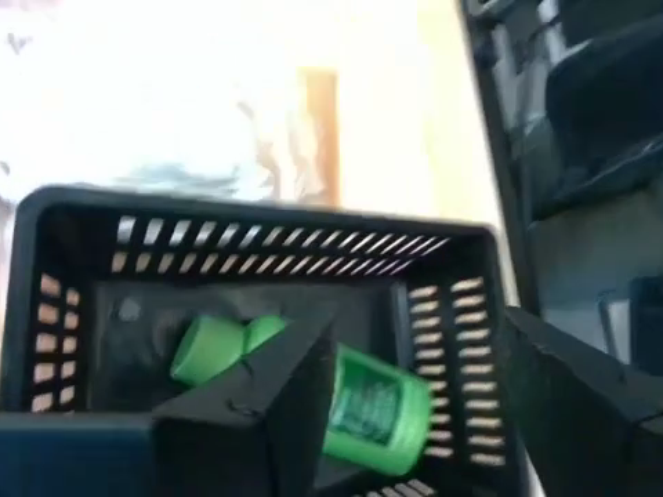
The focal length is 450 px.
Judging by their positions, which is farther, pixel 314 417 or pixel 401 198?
pixel 401 198

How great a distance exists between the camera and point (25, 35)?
16.6cm

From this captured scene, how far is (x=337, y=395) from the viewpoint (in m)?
0.162

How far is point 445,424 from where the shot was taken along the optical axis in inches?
7.20

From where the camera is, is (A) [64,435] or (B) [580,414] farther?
(B) [580,414]

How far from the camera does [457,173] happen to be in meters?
0.257

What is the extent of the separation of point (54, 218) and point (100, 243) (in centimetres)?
1.8

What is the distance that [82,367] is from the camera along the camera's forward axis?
14.7cm

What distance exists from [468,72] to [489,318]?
0.181 m

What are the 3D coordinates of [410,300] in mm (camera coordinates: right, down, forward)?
(37, 24, 206)

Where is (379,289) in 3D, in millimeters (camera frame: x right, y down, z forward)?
(23, 19, 209)

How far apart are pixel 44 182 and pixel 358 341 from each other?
13.0 centimetres

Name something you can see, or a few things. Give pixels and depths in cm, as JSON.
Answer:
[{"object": "green bottle", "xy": [347, 402], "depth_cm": 16.3}]

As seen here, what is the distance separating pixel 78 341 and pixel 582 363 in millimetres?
141

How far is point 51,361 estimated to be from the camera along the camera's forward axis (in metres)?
0.132

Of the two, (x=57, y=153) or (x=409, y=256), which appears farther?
(x=409, y=256)

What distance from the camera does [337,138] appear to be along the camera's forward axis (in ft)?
0.725

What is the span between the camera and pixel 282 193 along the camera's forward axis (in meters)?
0.200
